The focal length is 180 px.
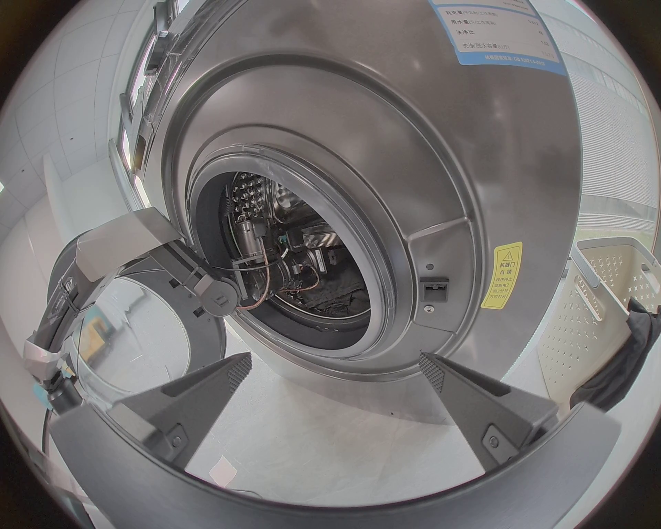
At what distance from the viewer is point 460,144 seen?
2.58 inches

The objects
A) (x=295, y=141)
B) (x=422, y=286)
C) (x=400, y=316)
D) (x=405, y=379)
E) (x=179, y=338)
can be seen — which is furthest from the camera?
(x=179, y=338)

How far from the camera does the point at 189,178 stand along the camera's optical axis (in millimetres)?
179

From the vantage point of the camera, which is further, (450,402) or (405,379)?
(405,379)

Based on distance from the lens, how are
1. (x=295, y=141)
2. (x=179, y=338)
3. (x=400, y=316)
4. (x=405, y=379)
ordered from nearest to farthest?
(x=295, y=141), (x=400, y=316), (x=405, y=379), (x=179, y=338)

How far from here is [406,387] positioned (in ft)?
0.744

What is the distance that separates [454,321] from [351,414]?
48.2 centimetres

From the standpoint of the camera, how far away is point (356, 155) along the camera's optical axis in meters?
0.098

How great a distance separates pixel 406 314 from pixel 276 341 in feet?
0.964

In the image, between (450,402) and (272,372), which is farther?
(272,372)

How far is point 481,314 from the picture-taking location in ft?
0.363

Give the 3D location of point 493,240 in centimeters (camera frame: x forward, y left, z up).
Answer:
(8.2, -9.6, 1.3)

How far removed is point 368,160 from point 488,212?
0.075m

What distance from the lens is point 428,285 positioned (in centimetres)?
12.7

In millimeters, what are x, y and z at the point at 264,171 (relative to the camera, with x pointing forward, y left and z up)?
(127, 52, 73)

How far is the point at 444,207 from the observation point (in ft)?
0.295

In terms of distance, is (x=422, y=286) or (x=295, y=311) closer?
(x=422, y=286)

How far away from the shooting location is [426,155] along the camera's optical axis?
0.257ft

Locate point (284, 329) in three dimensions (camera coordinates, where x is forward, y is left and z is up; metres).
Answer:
(0.339, 0.091, -0.130)

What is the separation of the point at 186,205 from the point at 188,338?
10.83 inches

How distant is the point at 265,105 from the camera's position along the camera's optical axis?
3.74 inches

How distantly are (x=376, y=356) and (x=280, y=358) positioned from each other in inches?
11.15

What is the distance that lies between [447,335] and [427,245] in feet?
0.313
